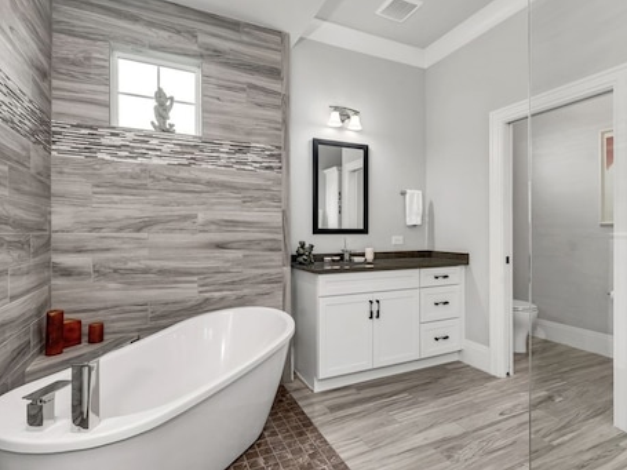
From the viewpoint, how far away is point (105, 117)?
8.10 feet

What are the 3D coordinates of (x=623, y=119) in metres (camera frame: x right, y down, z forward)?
(1.08, -0.40, 1.16)

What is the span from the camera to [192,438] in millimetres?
1513

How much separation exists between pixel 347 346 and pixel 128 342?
1408 millimetres

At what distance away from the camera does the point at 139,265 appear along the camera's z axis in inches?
99.9

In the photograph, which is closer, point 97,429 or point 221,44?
point 97,429

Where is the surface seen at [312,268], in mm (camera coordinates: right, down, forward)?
(5, 247, 2720)

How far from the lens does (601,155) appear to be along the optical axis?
1.23 meters

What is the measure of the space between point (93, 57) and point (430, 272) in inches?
110

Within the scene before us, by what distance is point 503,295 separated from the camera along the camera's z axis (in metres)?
2.72

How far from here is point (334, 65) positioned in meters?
3.24

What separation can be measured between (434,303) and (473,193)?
1.00 meters

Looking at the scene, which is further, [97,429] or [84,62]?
[84,62]

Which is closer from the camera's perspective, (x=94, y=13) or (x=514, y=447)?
(x=514, y=447)

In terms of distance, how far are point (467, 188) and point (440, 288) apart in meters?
0.92

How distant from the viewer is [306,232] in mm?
3135

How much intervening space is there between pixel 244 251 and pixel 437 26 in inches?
102

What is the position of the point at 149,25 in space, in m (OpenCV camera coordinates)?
(-1.08, -1.40, 2.57)

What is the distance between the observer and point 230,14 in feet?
8.93

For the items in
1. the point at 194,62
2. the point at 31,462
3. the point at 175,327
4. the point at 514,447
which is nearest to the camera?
the point at 31,462

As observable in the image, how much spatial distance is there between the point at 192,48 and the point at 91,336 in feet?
6.56

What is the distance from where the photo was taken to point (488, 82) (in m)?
2.85

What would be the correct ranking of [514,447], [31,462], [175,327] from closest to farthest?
[31,462], [514,447], [175,327]
